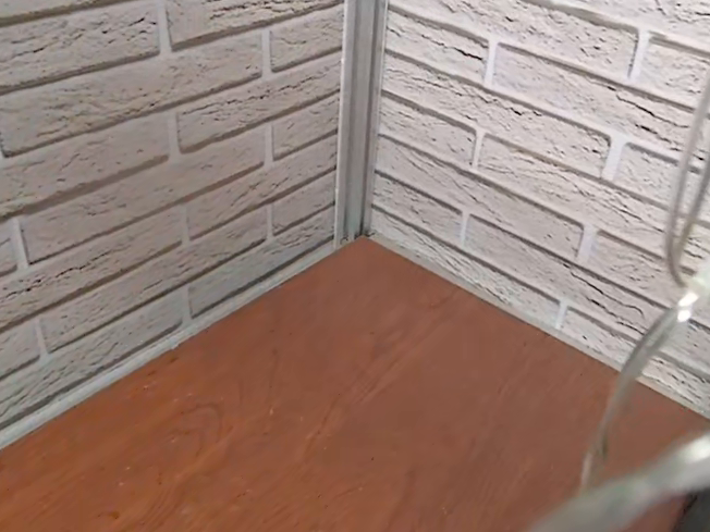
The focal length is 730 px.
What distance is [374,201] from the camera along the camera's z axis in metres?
0.936

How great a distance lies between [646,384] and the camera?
0.727 meters

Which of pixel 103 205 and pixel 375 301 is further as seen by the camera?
pixel 375 301

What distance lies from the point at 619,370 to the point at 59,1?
59.5 cm

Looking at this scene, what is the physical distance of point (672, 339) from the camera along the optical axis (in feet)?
2.259

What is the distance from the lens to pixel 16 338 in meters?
0.650

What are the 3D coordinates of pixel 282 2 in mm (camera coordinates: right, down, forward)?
(-67, -234, 730)

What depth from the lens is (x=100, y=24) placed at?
60.7 cm

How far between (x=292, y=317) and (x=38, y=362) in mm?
235

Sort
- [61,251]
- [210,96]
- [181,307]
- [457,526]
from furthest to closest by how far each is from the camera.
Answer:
[181,307] > [210,96] > [61,251] > [457,526]

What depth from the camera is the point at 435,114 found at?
32.46 inches

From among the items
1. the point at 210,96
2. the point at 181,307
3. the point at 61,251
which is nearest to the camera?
the point at 61,251

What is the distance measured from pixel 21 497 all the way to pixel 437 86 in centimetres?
54.2

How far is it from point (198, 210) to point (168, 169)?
0.189 ft

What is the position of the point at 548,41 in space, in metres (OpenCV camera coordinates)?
(0.187, -0.200, 0.701)

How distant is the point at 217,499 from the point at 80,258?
23.6 cm

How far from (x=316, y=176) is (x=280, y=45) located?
6.17 inches

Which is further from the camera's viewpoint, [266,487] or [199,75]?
[199,75]

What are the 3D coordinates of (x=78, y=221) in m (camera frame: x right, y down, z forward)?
(-0.232, -0.034, 0.655)

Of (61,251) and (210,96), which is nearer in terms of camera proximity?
(61,251)

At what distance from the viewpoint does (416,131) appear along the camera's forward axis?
85.1cm

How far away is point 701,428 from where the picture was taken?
0.653 metres

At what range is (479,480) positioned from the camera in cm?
60.3
